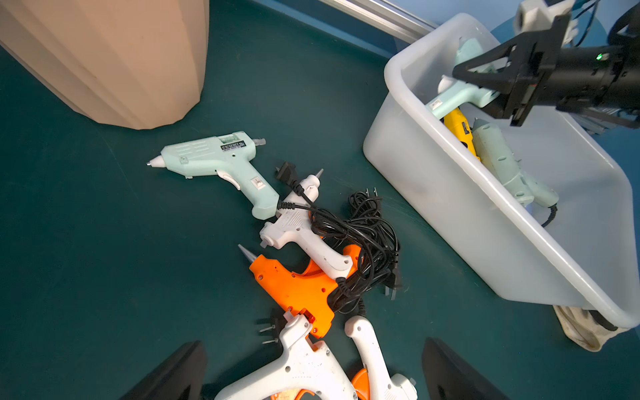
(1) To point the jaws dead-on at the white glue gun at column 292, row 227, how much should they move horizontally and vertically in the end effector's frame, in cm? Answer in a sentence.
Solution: To line the gripper up with the white glue gun at column 292, row 227 in its own frame, it should move 2.5 cm to the left and 3.1 cm down.
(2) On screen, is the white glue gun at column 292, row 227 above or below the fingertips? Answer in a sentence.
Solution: In the picture, the white glue gun at column 292, row 227 is above the fingertips.
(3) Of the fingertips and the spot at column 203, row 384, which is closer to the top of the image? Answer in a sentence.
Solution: The fingertips are closer to the top edge than the spot at column 203, row 384.
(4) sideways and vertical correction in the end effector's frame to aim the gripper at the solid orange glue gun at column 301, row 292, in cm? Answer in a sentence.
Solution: Aligning the claw with the solid orange glue gun at column 301, row 292 in the gripper frame takes 1.5 cm to the left and 7.8 cm down.
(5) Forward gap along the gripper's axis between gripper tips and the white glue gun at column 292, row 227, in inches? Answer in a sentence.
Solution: The approach-axis offset between the TCP and the white glue gun at column 292, row 227 is 5.8 in.
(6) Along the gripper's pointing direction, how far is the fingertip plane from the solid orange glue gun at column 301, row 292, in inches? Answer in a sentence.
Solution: Counting only the direction the gripper points, the solid orange glue gun at column 301, row 292 is ahead of the jaw tips by 4.2 in.
